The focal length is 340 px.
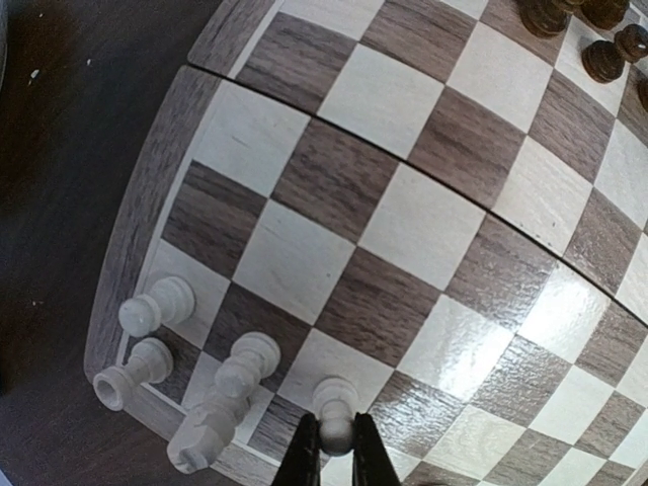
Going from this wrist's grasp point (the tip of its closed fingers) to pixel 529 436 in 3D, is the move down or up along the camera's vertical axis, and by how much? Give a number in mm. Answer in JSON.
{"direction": "down", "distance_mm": 19}

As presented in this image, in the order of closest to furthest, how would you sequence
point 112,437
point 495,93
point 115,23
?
point 495,93 → point 115,23 → point 112,437

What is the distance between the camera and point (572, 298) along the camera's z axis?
97 millimetres

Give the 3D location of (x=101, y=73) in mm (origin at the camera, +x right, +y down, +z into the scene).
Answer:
(-119, -92, 130)

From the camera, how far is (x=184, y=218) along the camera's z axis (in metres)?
0.107

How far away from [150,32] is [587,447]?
10.91 inches

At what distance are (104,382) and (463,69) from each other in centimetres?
15.2

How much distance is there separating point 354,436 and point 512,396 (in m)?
0.063

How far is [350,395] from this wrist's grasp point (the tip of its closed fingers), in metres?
0.013

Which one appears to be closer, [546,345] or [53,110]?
[546,345]

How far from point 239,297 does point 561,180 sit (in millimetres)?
113

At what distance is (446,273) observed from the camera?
0.331 ft

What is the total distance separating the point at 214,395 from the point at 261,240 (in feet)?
0.183

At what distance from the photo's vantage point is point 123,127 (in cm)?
13.2

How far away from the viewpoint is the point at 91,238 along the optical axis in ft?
0.461

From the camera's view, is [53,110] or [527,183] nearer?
[527,183]

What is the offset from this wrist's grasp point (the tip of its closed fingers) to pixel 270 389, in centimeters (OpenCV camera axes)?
(-2.3, -0.5, 1.9)

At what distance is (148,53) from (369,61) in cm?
11.0

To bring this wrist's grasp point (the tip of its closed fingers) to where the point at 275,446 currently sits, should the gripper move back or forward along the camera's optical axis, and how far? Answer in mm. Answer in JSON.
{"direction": "forward", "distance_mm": 23}

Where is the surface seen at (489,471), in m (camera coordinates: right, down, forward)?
(0.063, 0.088, 0.109)

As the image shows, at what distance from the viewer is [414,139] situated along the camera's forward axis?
9.7 cm

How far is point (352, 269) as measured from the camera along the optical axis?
0.104 metres

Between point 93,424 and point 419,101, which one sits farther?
point 93,424

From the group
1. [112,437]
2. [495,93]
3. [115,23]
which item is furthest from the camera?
[112,437]

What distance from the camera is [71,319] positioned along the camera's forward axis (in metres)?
0.149

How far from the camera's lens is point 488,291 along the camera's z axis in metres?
0.100

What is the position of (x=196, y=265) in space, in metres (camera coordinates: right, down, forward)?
(-0.046, 0.004, 0.109)
